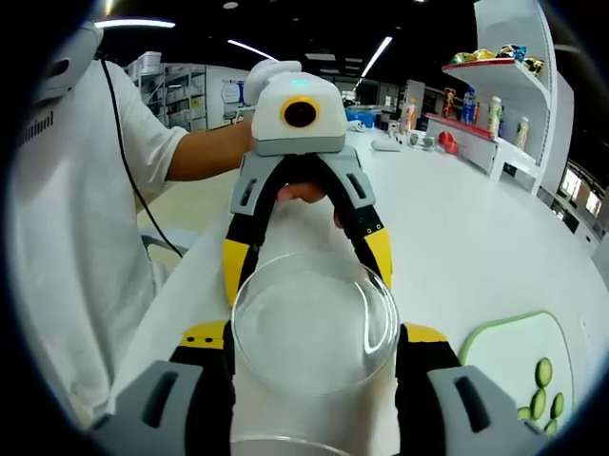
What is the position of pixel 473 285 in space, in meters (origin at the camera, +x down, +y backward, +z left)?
(0.059, -0.154, -0.160)

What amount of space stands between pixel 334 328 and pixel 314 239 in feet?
0.330

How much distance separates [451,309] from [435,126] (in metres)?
1.133

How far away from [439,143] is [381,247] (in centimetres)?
83.9

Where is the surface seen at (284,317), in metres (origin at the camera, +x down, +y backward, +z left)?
(0.063, -0.131, 0.023)

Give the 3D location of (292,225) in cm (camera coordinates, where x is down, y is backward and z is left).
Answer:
(-0.3, -22.3, 2.7)

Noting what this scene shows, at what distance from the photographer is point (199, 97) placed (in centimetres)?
321.0

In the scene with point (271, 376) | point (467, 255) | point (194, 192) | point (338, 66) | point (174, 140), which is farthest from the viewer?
point (338, 66)

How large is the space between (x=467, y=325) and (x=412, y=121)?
44.87 inches

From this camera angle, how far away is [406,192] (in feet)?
1.031

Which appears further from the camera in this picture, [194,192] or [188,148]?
[194,192]

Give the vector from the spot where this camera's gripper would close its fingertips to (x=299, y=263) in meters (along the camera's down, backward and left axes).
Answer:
(-0.028, -0.025, 0.025)

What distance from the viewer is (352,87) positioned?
4.979 meters

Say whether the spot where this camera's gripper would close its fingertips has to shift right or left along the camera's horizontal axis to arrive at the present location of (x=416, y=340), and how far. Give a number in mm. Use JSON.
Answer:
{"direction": "right", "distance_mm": 37}

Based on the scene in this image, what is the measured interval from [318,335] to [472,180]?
60.1 centimetres

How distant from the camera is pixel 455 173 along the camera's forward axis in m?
0.469

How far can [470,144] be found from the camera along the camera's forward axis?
619 millimetres

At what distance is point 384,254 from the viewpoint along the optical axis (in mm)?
141

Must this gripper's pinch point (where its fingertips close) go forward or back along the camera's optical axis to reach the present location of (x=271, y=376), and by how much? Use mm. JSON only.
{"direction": "back", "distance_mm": 32}

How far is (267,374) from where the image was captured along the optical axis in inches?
3.81

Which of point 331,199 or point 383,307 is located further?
point 331,199

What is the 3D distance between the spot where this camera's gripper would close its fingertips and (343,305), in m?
0.009

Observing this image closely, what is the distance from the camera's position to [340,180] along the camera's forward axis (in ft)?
0.514

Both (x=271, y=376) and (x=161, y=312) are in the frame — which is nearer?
(x=271, y=376)

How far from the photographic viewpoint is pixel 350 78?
481.7 centimetres

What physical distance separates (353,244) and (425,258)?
93 mm

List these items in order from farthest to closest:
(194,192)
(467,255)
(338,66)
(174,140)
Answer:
(338,66) > (194,192) > (174,140) > (467,255)
